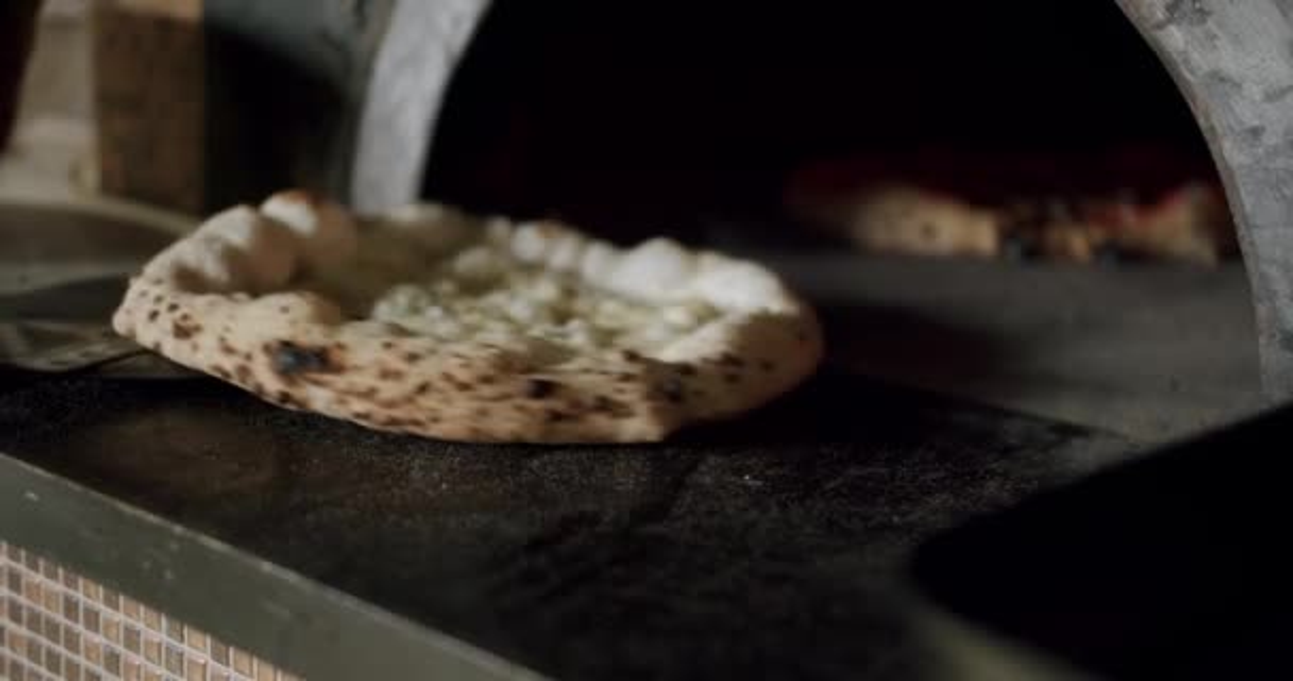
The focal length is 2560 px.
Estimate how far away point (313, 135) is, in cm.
136.5
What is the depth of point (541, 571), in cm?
92.9
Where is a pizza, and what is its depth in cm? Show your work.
Pixel: (471, 326)
Edge pixels: (126, 294), (821, 352)
Span in pixels = sqrt((821 - 126)^2 + (352 - 294)^2) = 697 px
Actual span: about 30.0 cm
Distance from the camera = focal length * actual span / span in pixels = 2560 * 30.0 / 697 = 110.2 cm
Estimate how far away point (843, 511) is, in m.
0.987
